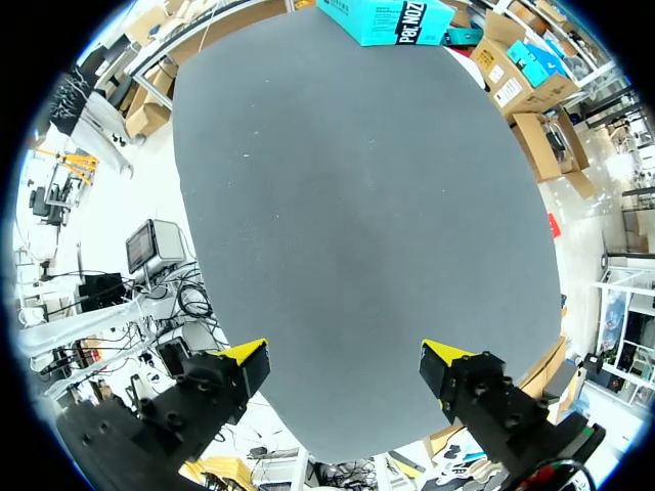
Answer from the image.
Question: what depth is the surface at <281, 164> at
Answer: approximately 0.301 metres

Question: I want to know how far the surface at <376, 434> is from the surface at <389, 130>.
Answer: approximately 0.552 metres

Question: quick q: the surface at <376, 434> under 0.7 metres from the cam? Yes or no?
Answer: yes

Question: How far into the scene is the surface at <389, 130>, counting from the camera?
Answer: approximately 0.301 metres

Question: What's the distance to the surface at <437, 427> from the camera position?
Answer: approximately 0.315 metres

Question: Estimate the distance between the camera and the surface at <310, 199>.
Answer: approximately 0.303 metres

